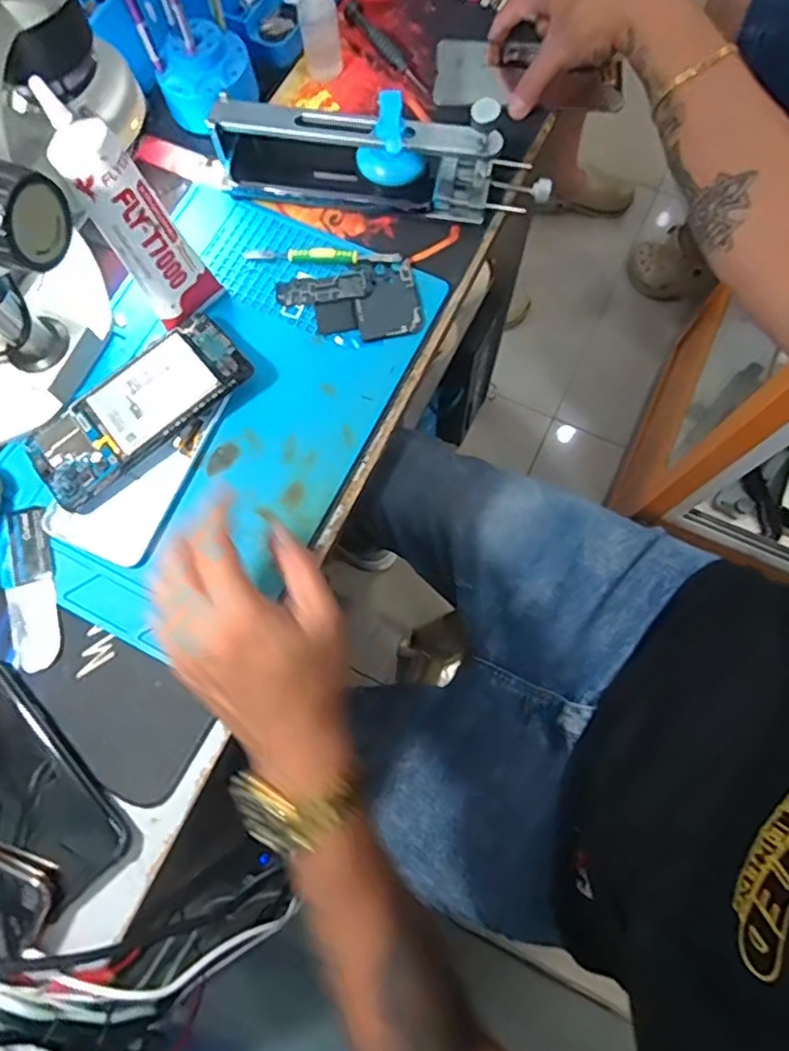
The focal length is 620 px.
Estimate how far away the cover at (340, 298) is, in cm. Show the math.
Edges: (279, 303), (415, 276)
Actual size across the view ≈ 10.6 cm
Size in the image = √((415 - 279)² + (303 - 276)²) = 139 px
Depth = focal length · actual size / size in the image = 620 · 10.6 / 139 = 47.3 cm
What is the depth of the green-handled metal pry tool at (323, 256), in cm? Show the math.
Edges: (243, 253), (403, 258)
Actual size across the view ≈ 12.5 cm
Size in the image = √((403 - 243)² + (258 - 253)²) = 160 px
Depth = focal length · actual size / size in the image = 620 · 12.5 / 160 = 48.4 cm
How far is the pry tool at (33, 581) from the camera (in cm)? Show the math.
Edges: (22, 511), (40, 671)
Actual size across the view ≈ 11.0 cm
Size in the image = √((40 - 22)² + (671 - 511)²) = 161 px
Depth = focal length · actual size / size in the image = 620 · 11.0 / 161 = 42.4 cm
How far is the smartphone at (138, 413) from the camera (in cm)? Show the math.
Edges: (44, 484), (232, 342)
Actual size across the view ≈ 16.8 cm
Size in the image = √((232 - 44)² + (484 - 342)²) = 236 px
Depth = focal length · actual size / size in the image = 620 · 16.8 / 236 = 44.1 cm
